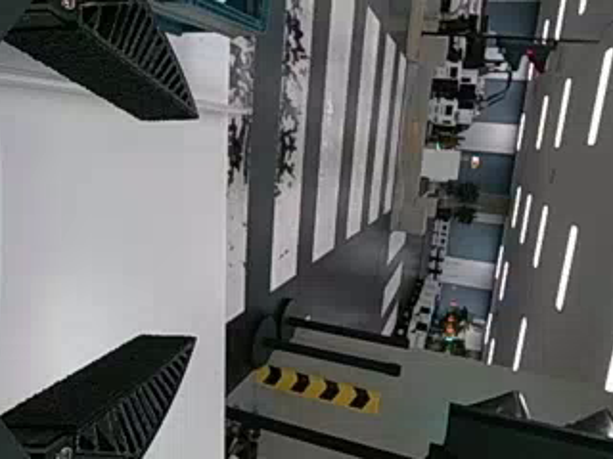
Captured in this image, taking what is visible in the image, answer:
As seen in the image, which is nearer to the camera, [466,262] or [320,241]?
[320,241]

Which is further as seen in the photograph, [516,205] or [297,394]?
[516,205]

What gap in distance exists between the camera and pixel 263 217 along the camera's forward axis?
8.113ft

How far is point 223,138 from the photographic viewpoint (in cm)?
64.3

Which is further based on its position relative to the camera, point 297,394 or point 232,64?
point 297,394

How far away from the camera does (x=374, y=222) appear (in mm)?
5473

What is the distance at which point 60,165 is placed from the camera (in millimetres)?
408

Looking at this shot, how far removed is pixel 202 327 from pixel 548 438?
146.1cm

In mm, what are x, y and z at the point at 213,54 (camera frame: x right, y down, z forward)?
(-129, -248, 599)

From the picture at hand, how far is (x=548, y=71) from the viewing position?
9358 millimetres

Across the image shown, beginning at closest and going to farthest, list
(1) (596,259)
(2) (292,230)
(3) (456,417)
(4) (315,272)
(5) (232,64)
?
(3) (456,417), (5) (232,64), (2) (292,230), (4) (315,272), (1) (596,259)

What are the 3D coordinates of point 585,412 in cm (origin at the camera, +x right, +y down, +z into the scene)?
(167.5, 110.4, 233.6)

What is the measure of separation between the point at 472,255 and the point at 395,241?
7852mm

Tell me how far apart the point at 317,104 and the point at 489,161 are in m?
12.20

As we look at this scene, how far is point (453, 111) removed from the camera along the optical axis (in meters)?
8.48

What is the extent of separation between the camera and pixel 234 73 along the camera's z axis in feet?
6.51

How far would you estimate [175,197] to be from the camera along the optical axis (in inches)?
22.16

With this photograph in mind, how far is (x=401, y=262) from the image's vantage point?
28.373ft

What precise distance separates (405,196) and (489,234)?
326.22 inches

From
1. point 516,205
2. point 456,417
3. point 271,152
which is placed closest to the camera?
point 456,417

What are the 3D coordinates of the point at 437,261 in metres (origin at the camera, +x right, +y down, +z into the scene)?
(4.697, 1.129, 14.460)

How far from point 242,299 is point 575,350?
449.7cm

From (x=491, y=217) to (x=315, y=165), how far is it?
482.25 inches
